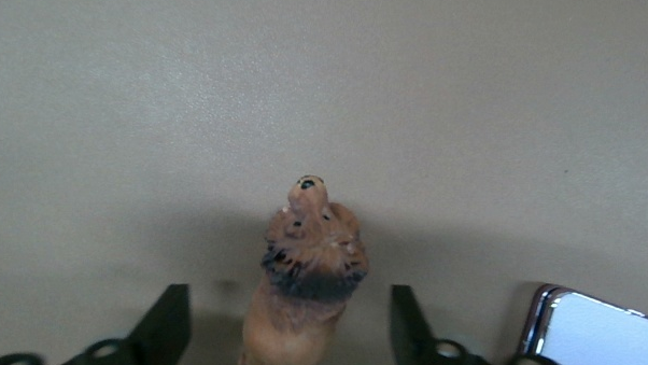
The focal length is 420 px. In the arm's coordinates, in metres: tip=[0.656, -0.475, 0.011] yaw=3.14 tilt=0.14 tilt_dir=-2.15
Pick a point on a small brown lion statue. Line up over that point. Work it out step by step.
Small brown lion statue: pixel (305, 296)
Spot straight below the gripper: (290, 301)
Offset right in the picture ≈ 0.004 m
Offset up in the picture ≈ 0.014 m
Picture right, in the arm's axes = (cos(yaw), sin(yaw)) = (cos(3.14), sin(3.14)) = (-1.000, 0.002)
Picture up, in the arm's axes = (-sin(yaw), cos(yaw)) = (-0.002, -1.000)
Move = offset right × picture right + offset up × picture up = 0.004 × (-1.000, 0.002) + 0.014 × (-0.002, -1.000) = (-0.004, -0.014) m
Target = tip + move = (0.656, -0.475) + (-0.004, -0.014) = (0.652, -0.489) m
Length of the move = √((-0.004)² + (-0.014)²) = 0.015 m
Lined up before moving (within 0.02 m)? 0.015 < 0.02, so yes
